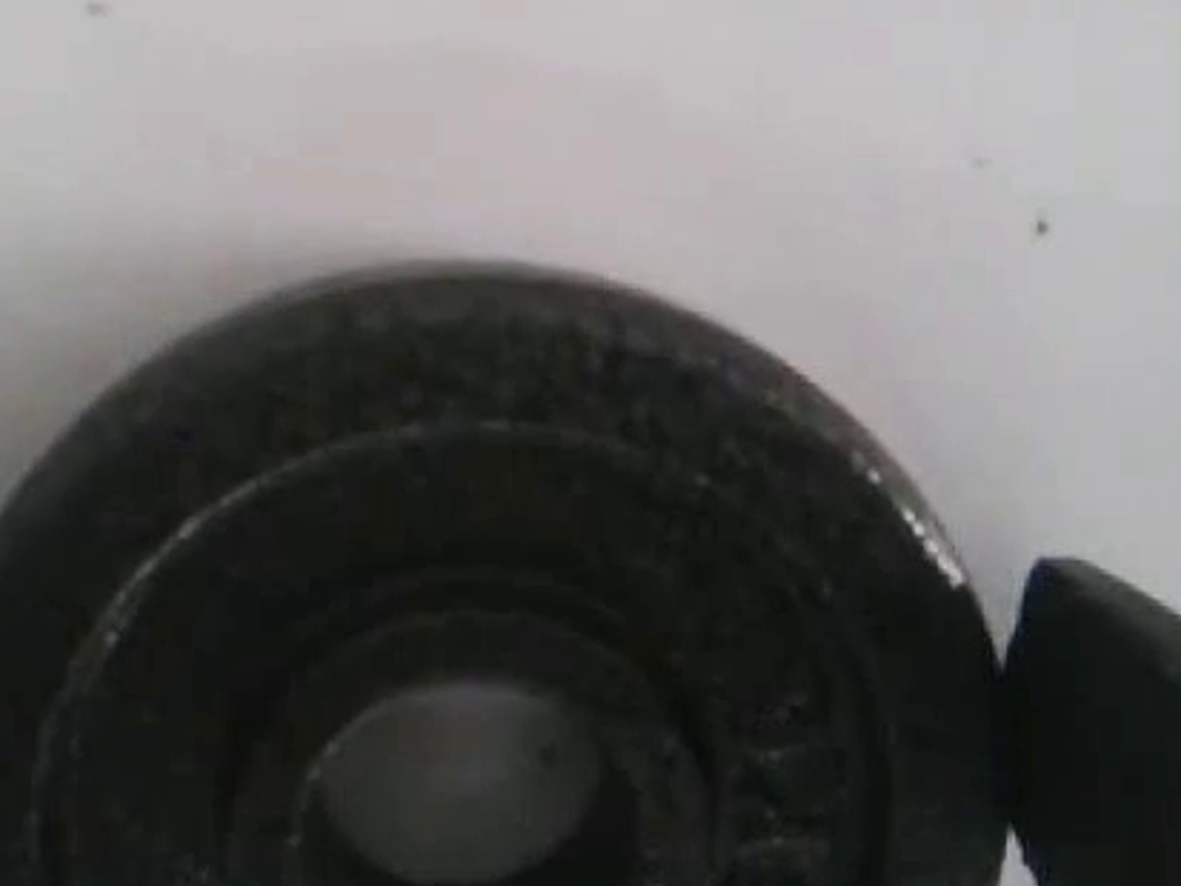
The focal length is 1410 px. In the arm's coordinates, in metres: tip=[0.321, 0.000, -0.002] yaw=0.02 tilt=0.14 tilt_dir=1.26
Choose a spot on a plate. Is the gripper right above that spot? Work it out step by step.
Plate: pixel (464, 715)
Spot straight below the gripper: (424, 653)
Gap right in the image ≈ 0.004 m
Gap up in the image ≈ -0.006 m
Image right, in the arm's axes = (cos(yaw), sin(yaw)) = (cos(0.02), sin(0.02)) = (1.000, 0.020)
Image up, in the arm's axes = (-sin(yaw), cos(yaw)) = (-0.020, 1.000)
Move = gap right × image right + gap up × image up = 0.004 × (1.000, 0.020) + (-0.006) × (-0.020, 1.000) = (0.004, -0.006) m
New position = tip + move = (0.321, 0.000) + (0.004, -0.006) = (0.325, -0.006) m
Distance to move = √(0.004² + (-0.006)²) = 0.007 m
Lined up (within 0.02 m)? 0.007 < 0.02, so yes
